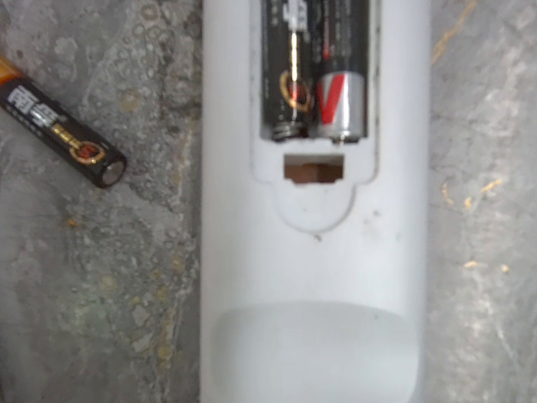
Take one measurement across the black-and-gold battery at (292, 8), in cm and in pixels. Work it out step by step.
Actual size: about 1.1 cm
Endpoints: (262, 8), (315, 8)
Size in pixels = 315 - 262 = 53 px
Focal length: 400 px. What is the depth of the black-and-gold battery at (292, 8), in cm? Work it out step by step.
Distance = focal length * actual size / size in pixels = 400 * 1.1 / 53 = 8.3 cm
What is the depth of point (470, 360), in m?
0.102
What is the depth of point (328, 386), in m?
0.078
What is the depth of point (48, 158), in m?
0.105
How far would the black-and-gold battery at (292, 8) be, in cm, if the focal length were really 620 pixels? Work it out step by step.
Distance = focal length * actual size / size in pixels = 620 * 1.1 / 53 = 12.9 cm
